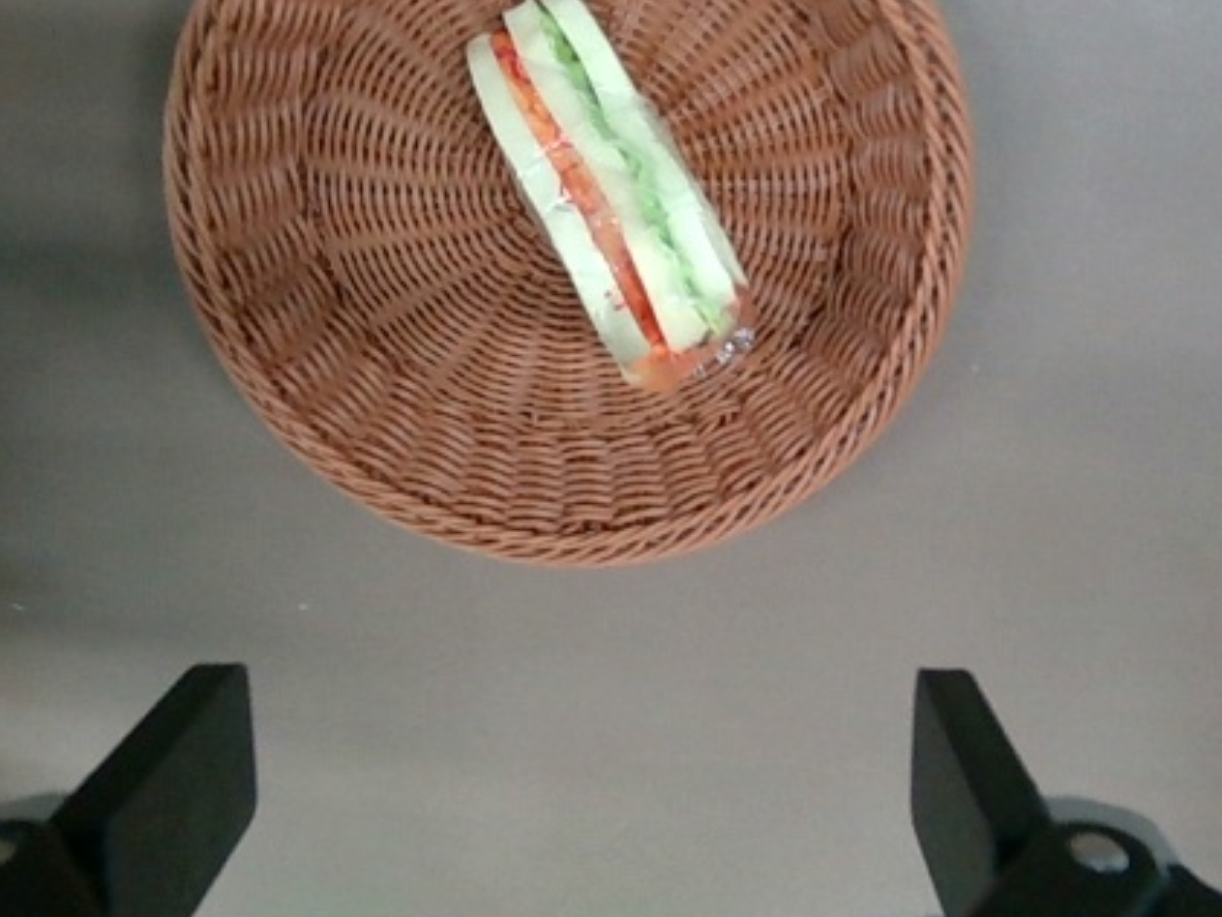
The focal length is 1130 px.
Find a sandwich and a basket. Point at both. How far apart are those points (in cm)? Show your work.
Sandwich: pixel (640, 236), depth ≈ 36.0 cm
Basket: pixel (381, 291), depth ≈ 46.5 cm
Gap across the image ≈ 11.1 cm
Depth gap = 46.5 − 36.0 = 10.5 cm
Distance = √(gap across the image² + depth gap²) = √(11.1² + 10.5²) = 15.3 cm
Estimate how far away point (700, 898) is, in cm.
59.0
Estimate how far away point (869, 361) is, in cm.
43.6
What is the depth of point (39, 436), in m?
0.501
